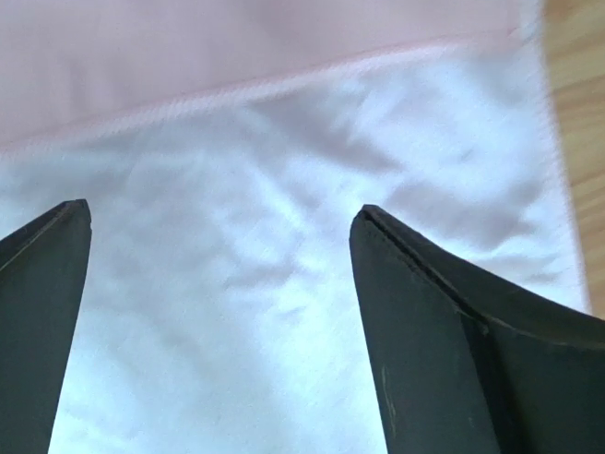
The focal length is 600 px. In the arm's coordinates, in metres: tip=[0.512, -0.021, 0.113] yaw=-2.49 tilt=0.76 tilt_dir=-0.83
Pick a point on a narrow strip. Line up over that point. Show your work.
Narrow strip: at (192, 10)
Going straight down, the gripper lands at: (239, 161)
Gap right in the picture ≈ -0.018 m
Gap up in the picture ≈ 0.059 m
Picture right, in the arm's axes = (cos(yaw), sin(yaw)) = (cos(-2.49), sin(-2.49)) = (-0.795, -0.606)
Picture up, in the arm's axes = (-sin(yaw), cos(yaw)) = (0.606, -0.795)
Move = gap right × picture right + gap up × picture up = -0.018 × (-0.795, -0.606) + 0.059 × (0.606, -0.795) = (0.050, -0.036) m
New position = tip + move = (0.512, -0.021) + (0.050, -0.036) = (0.562, -0.057) m
Length of the move = √(0.050² + (-0.036)²) = 0.062 m
Already lined up (within 0.02 m)? 0.062 ≥ 0.02, so no
